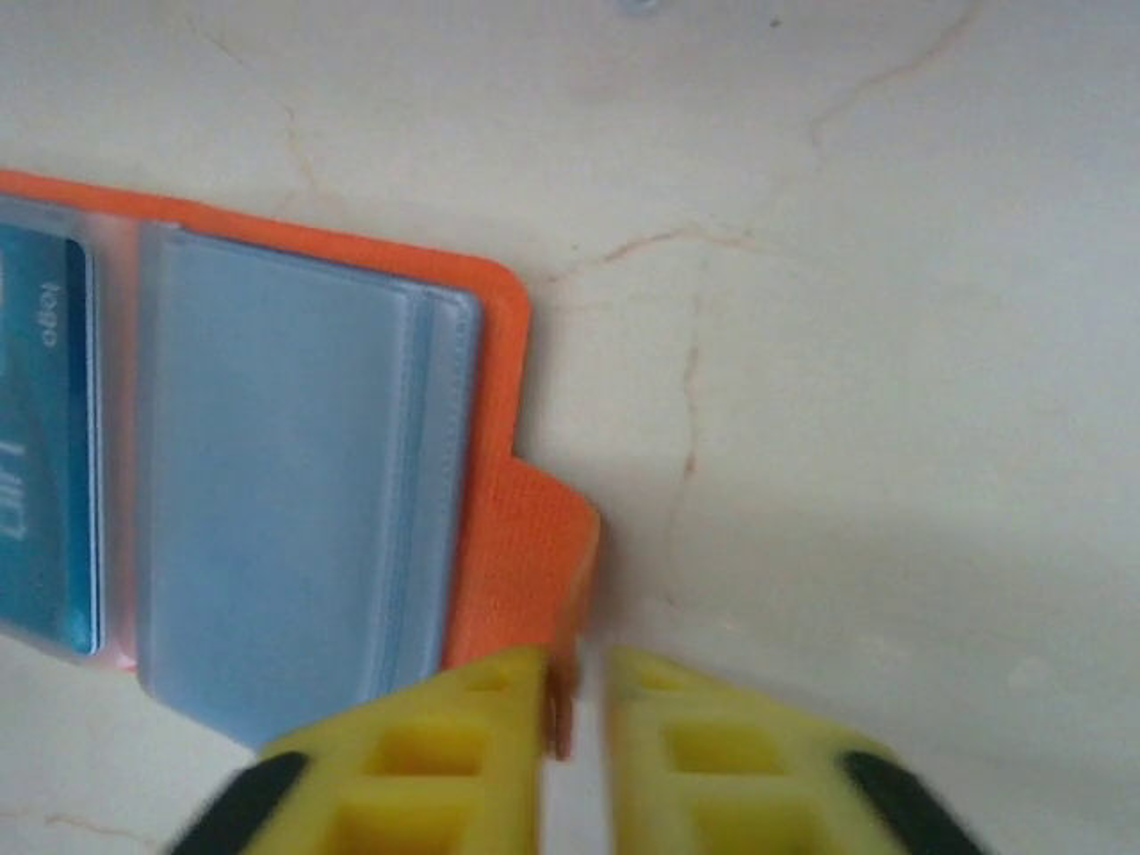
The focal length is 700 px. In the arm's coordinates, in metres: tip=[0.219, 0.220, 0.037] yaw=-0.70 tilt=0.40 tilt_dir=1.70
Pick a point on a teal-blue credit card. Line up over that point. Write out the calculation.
Teal-blue credit card: pixel (48, 551)
Spot straight below the gripper: (622, 598)
Error right in the image: about -0.117 m
Error up in the image: about -0.001 m
Image right, in the arm's axes = (cos(yaw), sin(yaw)) = (cos(-0.70), sin(-0.70)) = (0.765, -0.644)
Image up, in the arm's axes = (-sin(yaw), cos(yaw)) = (0.644, 0.765)
Move = error right * image right + error up * image up = -0.117 * (0.765, -0.644) + (-0.001) * (0.644, 0.765) = (-0.090, 0.075) m
Goal = tip + move = (0.219, 0.220) + (-0.090, 0.075) = (0.129, 0.295) m
Distance to move = sqrt((-0.090)^2 + 0.075^2) = 0.117 m
Lined up before the move (within 0.02 m)? 0.117 >= 0.02, so no
